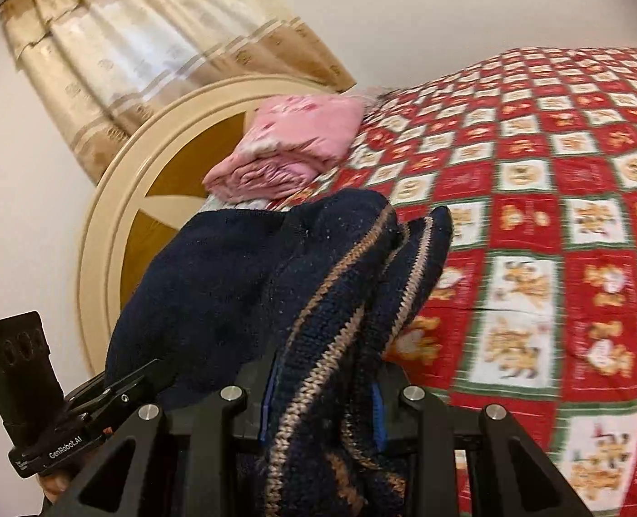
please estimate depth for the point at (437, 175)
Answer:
16.5 inches
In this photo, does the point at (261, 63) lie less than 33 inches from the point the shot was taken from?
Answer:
No
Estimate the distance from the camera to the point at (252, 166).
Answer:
32.3 inches
